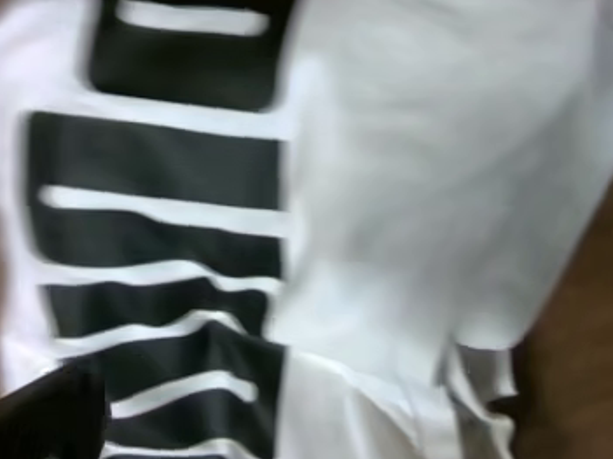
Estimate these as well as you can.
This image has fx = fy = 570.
distance left right from fingers to the white garment at pixel [486, 68]?
[1] 3.2 centimeters left
[2] 3.2 centimeters right
[2] 3.2 centimeters right
how far forward along the gripper's pointing direction is the white garment at pixel [486, 68] relative to the finger tips
[1] 4.2 centimeters
[2] 6.7 centimeters
[3] 2.7 centimeters
[4] 10.5 centimeters
[4] 10.5 centimeters
I want to point straight at the white garment at pixel [486, 68]. In my camera view, up or down?
[1] up
[2] down
[1] up
